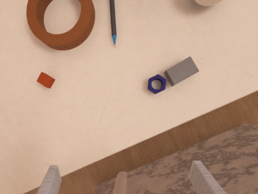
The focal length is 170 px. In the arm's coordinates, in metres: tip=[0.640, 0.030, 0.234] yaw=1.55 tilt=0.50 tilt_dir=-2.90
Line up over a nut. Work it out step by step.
Nut: pixel (159, 79)
Spot straight below the gripper: (128, 136)
Gap right in the image ~ 0.049 m
Gap up in the image ~ 0.089 m
Image right, in the arm's axes = (cos(yaw), sin(yaw)) = (cos(1.55), sin(1.55)) = (0.021, 1.000)
Image up, in the arm's axes = (-sin(yaw), cos(yaw)) = (-1.000, 0.021)
Move = gap right * image right + gap up * image up = 0.049 * (0.021, 1.000) + 0.089 * (-1.000, 0.021) = (-0.088, 0.051) m
Goal = tip + move = (0.640, 0.030) + (-0.088, 0.051) = (0.552, 0.081) m
Distance to move = sqrt((-0.088)**2 + 0.051**2) = 0.102 m
Lined up to begin with (within 0.02 m)? 0.102 >= 0.02, so no
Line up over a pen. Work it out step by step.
Pen: pixel (113, 20)
Spot straight below the gripper: (128, 136)
Gap right in the image ~ -0.020 m
Gap up in the image ~ 0.187 m
Image right, in the arm's axes = (cos(yaw), sin(yaw)) = (cos(1.55), sin(1.55)) = (0.021, 1.000)
Image up, in the arm's axes = (-sin(yaw), cos(yaw)) = (-1.000, 0.021)
Move = gap right * image right + gap up * image up = -0.020 * (0.021, 1.000) + 0.187 * (-1.000, 0.021) = (-0.187, -0.016) m
Goal = tip + move = (0.640, 0.030) + (-0.187, -0.016) = (0.453, 0.014) m
Distance to move = sqrt((-0.187)**2 + (-0.016)**2) = 0.188 m
Lined up to begin with (within 0.02 m)? 0.188 >= 0.02, so no
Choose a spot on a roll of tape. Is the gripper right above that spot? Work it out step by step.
Roll of tape: pixel (66, 38)
Spot straight below the gripper: (128, 136)
Gap right in the image ~ -0.093 m
Gap up in the image ~ 0.159 m
Image right, in the arm's axes = (cos(yaw), sin(yaw)) = (cos(1.55), sin(1.55)) = (0.021, 1.000)
Image up, in the arm's axes = (-sin(yaw), cos(yaw)) = (-1.000, 0.021)
Move = gap right * image right + gap up * image up = -0.093 * (0.021, 1.000) + 0.159 * (-1.000, 0.021) = (-0.161, -0.090) m
Goal = tip + move = (0.640, 0.030) + (-0.161, -0.090) = (0.479, -0.060) m
Distance to move = sqrt((-0.161)**2 + (-0.090)**2) = 0.184 m
Lined up (within 0.02 m)? 0.184 >= 0.02, so no
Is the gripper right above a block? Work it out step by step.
Block: pixel (181, 71)
Spot straight below the gripper: (128, 136)
Gap right in the image ~ 0.078 m
Gap up in the image ~ 0.097 m
Image right, in the arm's axes = (cos(yaw), sin(yaw)) = (cos(1.55), sin(1.55)) = (0.021, 1.000)
Image up, in the arm's axes = (-sin(yaw), cos(yaw)) = (-1.000, 0.021)
Move = gap right * image right + gap up * image up = 0.078 * (0.021, 1.000) + 0.097 * (-1.000, 0.021) = (-0.095, 0.080) m
Goal = tip + move = (0.640, 0.030) + (-0.095, 0.080) = (0.545, 0.110) m
Distance to move = sqrt((-0.095)**2 + 0.080**2) = 0.124 m
Lined up (within 0.02 m)? 0.124 >= 0.02, so no
